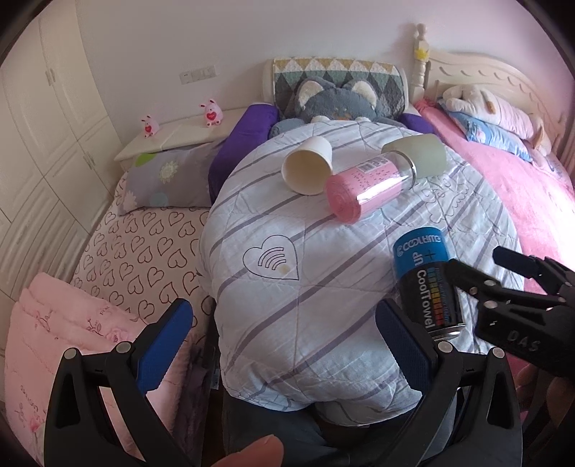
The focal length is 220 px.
Would you say the surface at column 258, row 316 sits under 30 centimetres away from the camera? Return a boolean. true
Need depth of the surface at column 450, row 322 from the camera. (Unit: cm) Just the number. 13.5
How big is the depth gap between the surface at column 331, row 134 and the surface at column 417, row 337? (Unit: cm) Just the number. 35.8
Which of the surface at column 425, row 75 and the surface at column 317, row 243 is at the greater distance from the camera? surface at column 425, row 75
How far back from the lens is the surface at column 284, row 298? (Unit: cm) Just the number. 22.9
